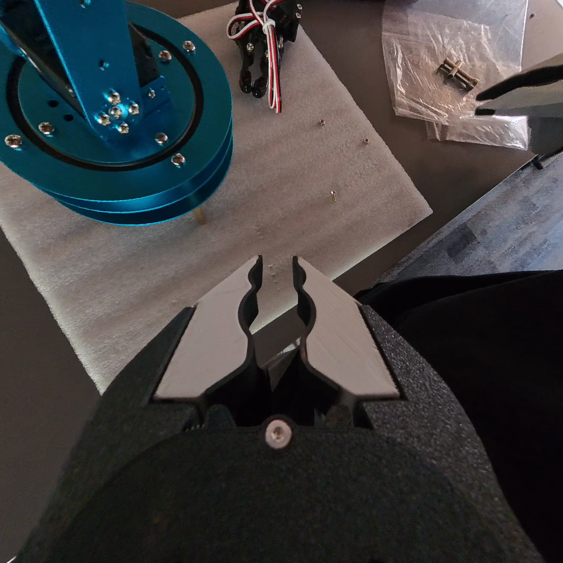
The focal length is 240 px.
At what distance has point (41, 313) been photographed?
0.16m

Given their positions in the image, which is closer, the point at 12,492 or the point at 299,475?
the point at 299,475

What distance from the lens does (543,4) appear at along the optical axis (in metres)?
0.32

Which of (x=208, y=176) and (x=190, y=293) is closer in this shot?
(x=208, y=176)

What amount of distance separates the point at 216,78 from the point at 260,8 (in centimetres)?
12.8

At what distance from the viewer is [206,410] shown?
0.06m

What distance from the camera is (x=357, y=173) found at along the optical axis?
0.734 ft

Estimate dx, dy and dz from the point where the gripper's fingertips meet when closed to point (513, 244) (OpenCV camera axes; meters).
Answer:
(1.582, -0.239, 1.461)

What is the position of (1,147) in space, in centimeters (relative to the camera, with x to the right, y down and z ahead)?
(-12.8, -6.2, 10.8)

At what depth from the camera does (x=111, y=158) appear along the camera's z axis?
11.5 cm

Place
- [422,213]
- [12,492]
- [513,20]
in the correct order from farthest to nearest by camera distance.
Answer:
1. [513,20]
2. [422,213]
3. [12,492]

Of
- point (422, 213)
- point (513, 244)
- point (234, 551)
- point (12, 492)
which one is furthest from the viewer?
point (513, 244)

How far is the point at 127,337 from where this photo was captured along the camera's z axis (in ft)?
0.55

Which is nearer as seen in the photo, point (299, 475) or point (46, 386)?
point (299, 475)

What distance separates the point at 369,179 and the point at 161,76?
0.18 m

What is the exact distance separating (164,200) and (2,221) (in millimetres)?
144

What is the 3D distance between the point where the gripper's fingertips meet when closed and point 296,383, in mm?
98

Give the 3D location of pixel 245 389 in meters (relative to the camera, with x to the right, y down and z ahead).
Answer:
(-0.011, 0.033, 0.073)

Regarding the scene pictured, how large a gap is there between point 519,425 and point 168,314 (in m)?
0.22

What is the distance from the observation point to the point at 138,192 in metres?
0.12

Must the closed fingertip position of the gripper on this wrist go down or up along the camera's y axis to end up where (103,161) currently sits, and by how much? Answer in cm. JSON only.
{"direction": "up", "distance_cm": 4.3}

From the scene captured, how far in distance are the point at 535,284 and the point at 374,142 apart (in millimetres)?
184

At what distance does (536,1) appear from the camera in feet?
1.06

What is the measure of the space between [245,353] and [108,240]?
16.5 cm

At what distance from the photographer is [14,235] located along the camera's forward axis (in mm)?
168

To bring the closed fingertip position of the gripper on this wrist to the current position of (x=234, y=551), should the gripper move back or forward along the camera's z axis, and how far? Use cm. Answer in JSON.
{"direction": "back", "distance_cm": 11.5}

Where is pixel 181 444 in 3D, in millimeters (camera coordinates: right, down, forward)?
(-21, 34, 50)
